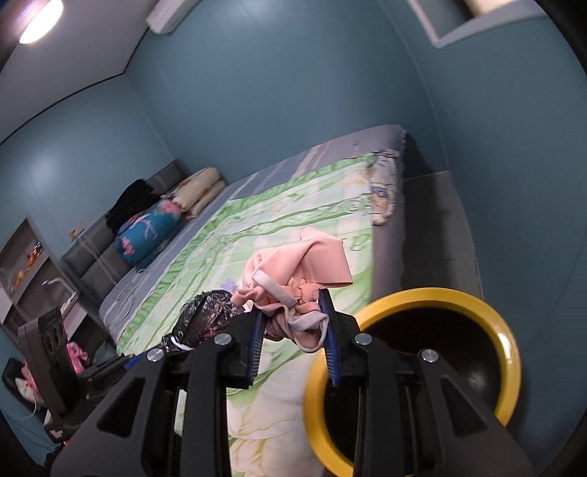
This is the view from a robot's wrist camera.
(1) What depth does the camera see the surface at (x=116, y=214) at? Spell it out.
Solution: One hundred forty-five centimetres.
(2) What depth does the camera see the surface at (x=372, y=90) at? Spell it out.
Solution: One hundred twenty-two centimetres.
(3) What depth does the camera see the surface at (x=182, y=270) at? Spell it out.
Solution: One hundred four centimetres.
(4) What depth does the camera see the surface at (x=110, y=153) at? Spell it out.
Solution: One hundred seventy-six centimetres.
(5) What depth does the camera see the surface at (x=407, y=165) at? Spell it out.
Solution: One hundred forty-eight centimetres.
(6) What depth does the camera see the surface at (x=280, y=123) at? Spell it out.
Solution: One hundred sixty-seven centimetres.
